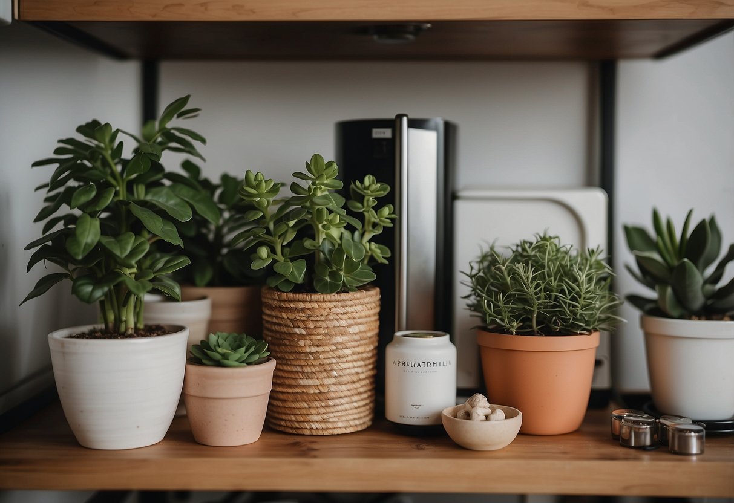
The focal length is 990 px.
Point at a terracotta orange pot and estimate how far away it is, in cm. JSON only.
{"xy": [540, 378], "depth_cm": 109.1}
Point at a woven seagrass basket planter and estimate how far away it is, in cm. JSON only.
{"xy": [322, 360], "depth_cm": 107.8}
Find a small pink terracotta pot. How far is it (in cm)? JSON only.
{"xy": [227, 402], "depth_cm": 104.3}
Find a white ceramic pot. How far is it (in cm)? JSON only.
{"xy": [119, 386], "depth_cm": 101.6}
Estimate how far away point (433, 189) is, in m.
1.189
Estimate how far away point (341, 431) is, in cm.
109.3
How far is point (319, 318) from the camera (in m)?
1.076
